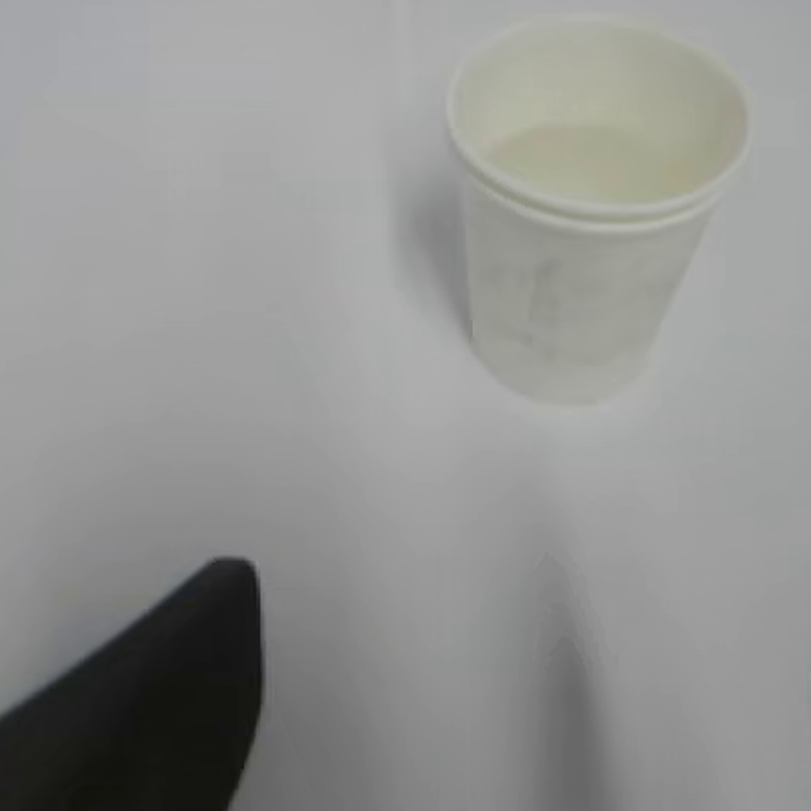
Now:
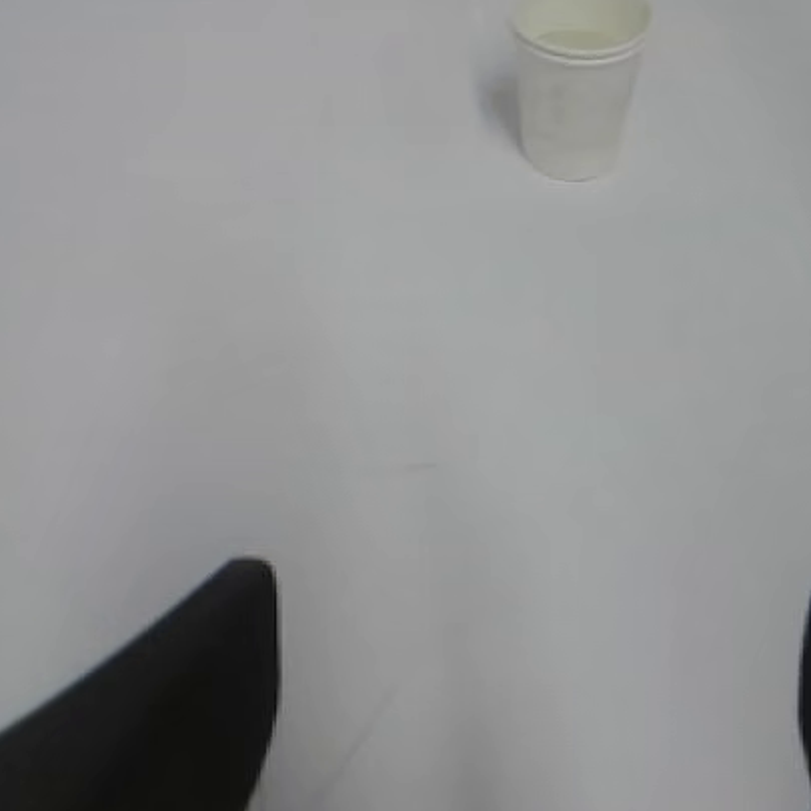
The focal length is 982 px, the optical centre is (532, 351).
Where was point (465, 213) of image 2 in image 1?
[359, 483]
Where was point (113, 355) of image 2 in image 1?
out of view
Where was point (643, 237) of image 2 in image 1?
[707, 542]
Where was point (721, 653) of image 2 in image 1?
out of view
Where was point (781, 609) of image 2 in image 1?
out of view
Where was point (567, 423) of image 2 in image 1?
out of view
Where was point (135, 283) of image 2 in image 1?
out of view
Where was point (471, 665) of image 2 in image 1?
out of view
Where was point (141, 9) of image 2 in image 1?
out of view
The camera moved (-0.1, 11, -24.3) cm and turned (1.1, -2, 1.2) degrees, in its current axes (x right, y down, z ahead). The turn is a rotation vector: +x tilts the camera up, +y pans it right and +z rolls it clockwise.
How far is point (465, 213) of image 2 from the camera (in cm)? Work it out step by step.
Match in image 1: (359, 483)
Lens distortion: small
With the camera's turn undone = (359, 483) rotated by (-1.1, 2, -1.2) degrees = (397, 505)
Shift in y = 505 - 213 = 292 px
Pixels from centre = 505 - 351 = 154 px
Depth = (focal length * move down - pixels from centre * move ahead) / shift = (982 * 11 - 154 * (-24.3)) / 292 = (10802 - (-3742.2)) / 292 = 14544.2 / 292 = 49.8 cm
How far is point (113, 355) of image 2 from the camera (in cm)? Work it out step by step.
Match in image 1: out of view, so can't triangulate
Depth by eye: about 43.1 cm
